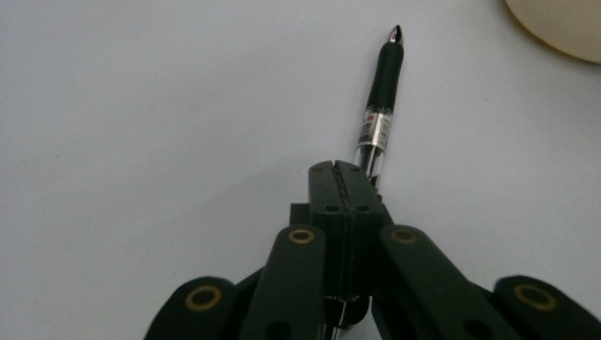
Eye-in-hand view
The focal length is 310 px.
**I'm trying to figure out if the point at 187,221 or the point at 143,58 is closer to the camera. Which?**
The point at 187,221, it seems.

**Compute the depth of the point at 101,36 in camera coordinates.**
15.6 cm from the camera.

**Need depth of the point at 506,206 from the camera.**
The camera is 12.5 cm from the point at 506,206.

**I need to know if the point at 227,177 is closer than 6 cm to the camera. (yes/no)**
No

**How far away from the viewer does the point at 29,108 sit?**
13.8 cm.

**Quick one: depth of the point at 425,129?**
I'd estimate 13.8 cm.

